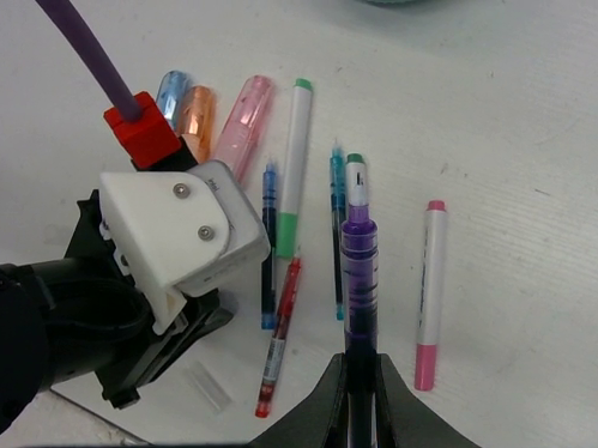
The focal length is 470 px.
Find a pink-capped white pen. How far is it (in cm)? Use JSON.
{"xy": [430, 294], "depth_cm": 30.6}
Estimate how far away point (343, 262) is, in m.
0.123
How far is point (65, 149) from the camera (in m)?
0.375
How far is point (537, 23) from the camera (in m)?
0.293
